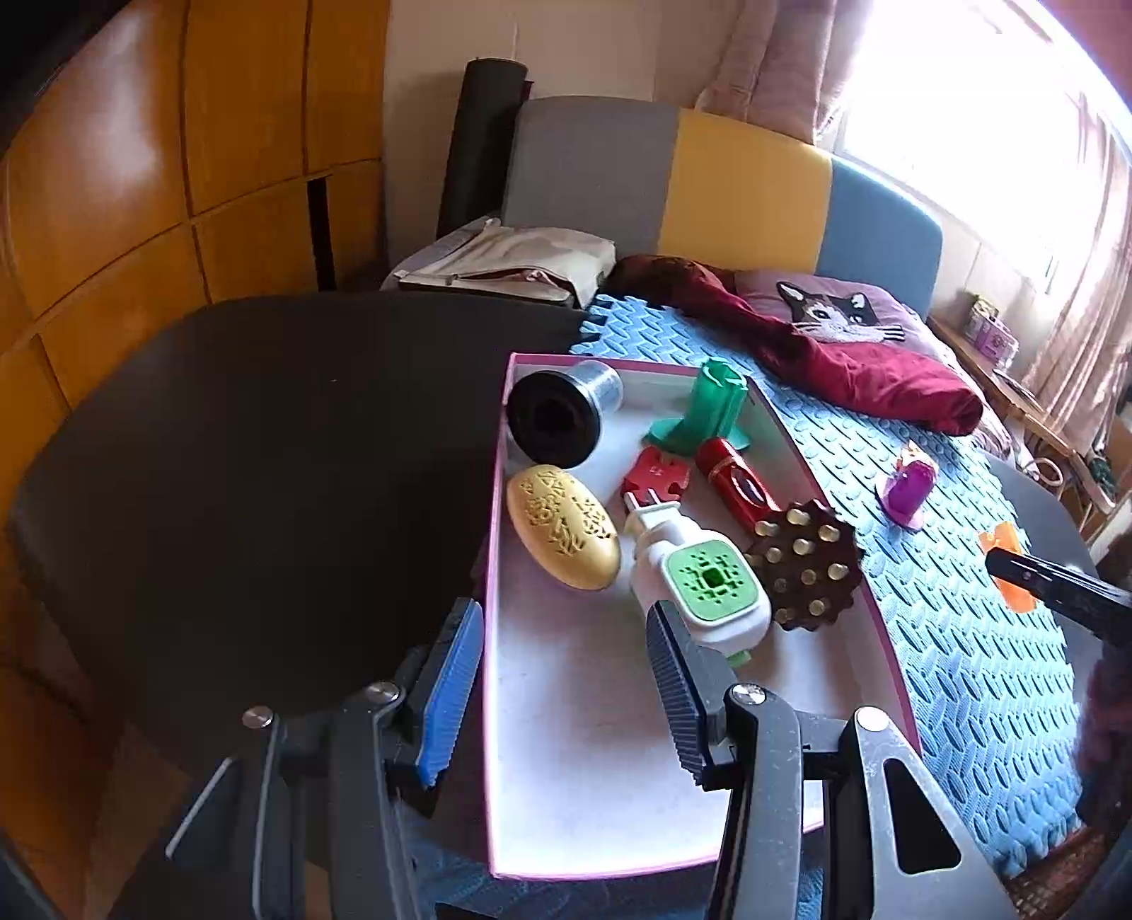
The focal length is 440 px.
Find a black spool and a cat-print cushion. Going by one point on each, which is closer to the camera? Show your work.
Black spool: at (555, 418), depth ≈ 24.3 cm
Cat-print cushion: at (835, 312), depth ≈ 67.6 cm
Depths: 24.3 < 67.6
Closer to the camera: black spool
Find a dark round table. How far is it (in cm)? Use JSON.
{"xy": [247, 459], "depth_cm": 27.3}
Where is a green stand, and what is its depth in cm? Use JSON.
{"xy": [712, 410], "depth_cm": 25.9}
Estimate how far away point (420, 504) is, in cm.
25.4
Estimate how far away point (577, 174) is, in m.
0.80
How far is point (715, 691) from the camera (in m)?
0.08
